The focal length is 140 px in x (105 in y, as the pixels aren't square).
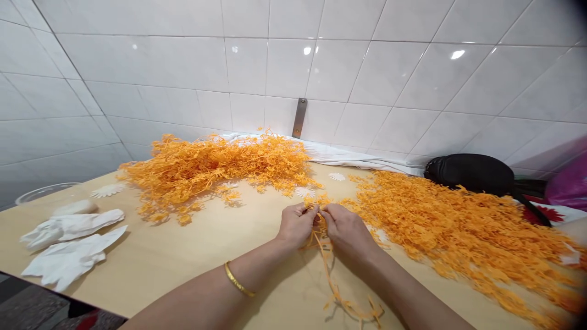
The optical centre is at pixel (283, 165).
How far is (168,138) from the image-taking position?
53.2cm

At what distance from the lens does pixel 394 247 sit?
28.4cm

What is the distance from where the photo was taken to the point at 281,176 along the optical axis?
0.455 metres

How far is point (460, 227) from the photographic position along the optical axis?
33.1cm

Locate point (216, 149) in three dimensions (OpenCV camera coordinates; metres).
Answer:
(-0.193, -0.063, 0.414)

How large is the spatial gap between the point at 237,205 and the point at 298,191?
170 mm

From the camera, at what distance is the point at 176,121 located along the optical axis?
0.696 metres

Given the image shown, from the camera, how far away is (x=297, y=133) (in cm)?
60.2

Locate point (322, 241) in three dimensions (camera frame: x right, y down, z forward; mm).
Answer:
(75, 196, 279)

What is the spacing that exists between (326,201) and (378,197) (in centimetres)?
17.0

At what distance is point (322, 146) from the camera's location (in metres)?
0.602

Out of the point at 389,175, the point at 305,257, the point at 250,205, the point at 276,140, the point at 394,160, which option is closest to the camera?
the point at 305,257

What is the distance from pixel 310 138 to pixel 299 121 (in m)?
0.105

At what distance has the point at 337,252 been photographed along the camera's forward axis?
9.99 inches

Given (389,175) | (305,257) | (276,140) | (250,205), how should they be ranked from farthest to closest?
(389,175) > (276,140) > (250,205) > (305,257)

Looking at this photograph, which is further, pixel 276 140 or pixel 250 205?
pixel 276 140

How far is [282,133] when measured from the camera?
0.614 metres

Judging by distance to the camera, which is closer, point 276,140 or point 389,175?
point 276,140

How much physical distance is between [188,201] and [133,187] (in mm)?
164

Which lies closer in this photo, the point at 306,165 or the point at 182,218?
the point at 182,218

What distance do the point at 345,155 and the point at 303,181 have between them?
27.6 cm

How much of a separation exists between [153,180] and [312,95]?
571 millimetres

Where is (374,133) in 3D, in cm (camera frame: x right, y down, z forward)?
(35.0, -16.4, 55.0)
